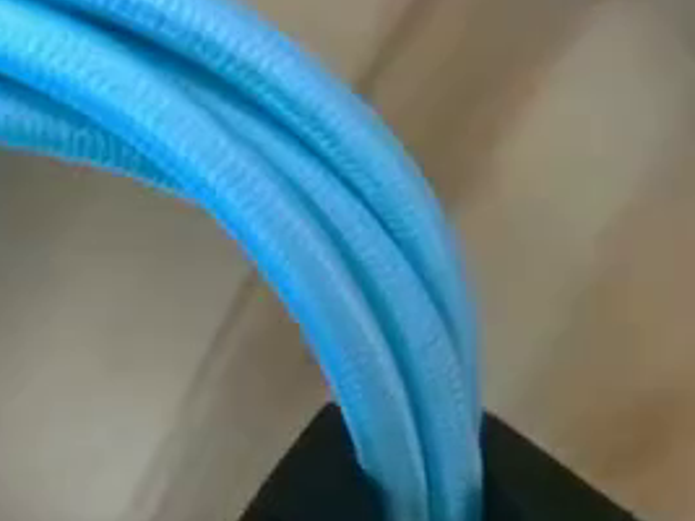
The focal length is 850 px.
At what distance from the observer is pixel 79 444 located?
0.492 feet

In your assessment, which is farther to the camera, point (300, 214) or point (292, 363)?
point (292, 363)

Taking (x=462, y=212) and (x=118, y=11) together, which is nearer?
(x=118, y=11)

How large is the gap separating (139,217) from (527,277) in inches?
2.76

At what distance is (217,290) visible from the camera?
146 millimetres

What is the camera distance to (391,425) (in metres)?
0.083

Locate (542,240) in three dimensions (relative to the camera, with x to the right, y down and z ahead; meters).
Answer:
(0.036, -0.003, 0.154)

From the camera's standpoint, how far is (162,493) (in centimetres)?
15.6

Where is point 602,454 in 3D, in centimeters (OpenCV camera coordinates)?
(5.2, 4.0, 16.9)

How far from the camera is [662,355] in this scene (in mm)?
166

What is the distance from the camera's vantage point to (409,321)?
85mm

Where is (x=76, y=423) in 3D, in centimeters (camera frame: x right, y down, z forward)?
(-4.8, 2.9, 14.9)

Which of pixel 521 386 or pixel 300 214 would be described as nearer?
pixel 300 214

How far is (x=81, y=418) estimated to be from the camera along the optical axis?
149 mm

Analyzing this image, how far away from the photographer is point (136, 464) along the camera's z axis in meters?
0.153

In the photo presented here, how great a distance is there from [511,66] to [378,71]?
0.075 feet

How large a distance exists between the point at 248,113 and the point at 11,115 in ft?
0.072

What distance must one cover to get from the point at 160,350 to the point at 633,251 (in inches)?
3.50

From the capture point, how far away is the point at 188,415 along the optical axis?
15.2 cm

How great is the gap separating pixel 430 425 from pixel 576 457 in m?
0.095

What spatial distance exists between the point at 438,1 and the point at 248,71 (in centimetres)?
7.0
